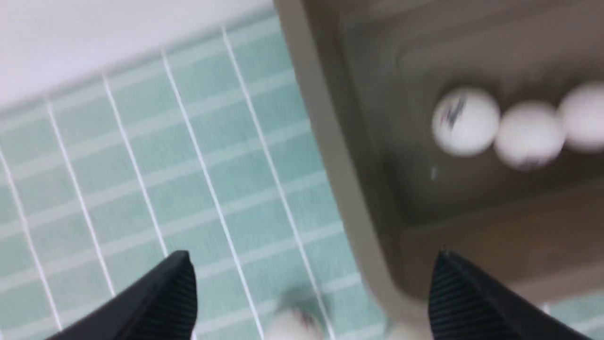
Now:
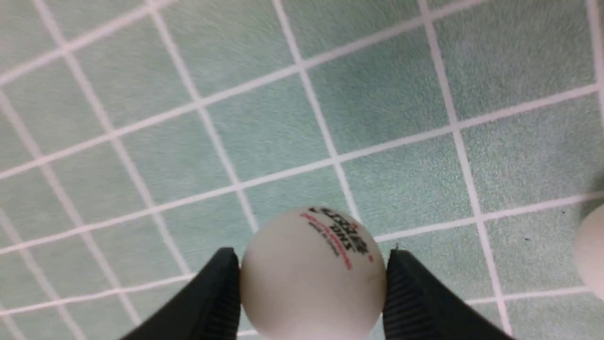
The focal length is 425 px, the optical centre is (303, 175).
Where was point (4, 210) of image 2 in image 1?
out of view
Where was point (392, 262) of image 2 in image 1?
on the gripper
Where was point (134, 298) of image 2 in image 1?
out of view
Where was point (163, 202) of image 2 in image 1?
out of view
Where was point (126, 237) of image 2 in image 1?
out of view
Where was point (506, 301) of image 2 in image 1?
out of view
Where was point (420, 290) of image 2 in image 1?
on the gripper
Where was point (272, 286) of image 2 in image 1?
out of view
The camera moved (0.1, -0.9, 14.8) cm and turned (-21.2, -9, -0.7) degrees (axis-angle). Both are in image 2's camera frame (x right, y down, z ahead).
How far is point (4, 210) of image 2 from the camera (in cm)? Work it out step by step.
Same point in image 1: out of view, so can't triangulate
Estimated depth ≈ 23.1 cm
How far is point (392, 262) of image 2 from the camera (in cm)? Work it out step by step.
Same point in image 1: it moves with the camera, so can't triangulate
Estimated depth ≈ 10.8 cm
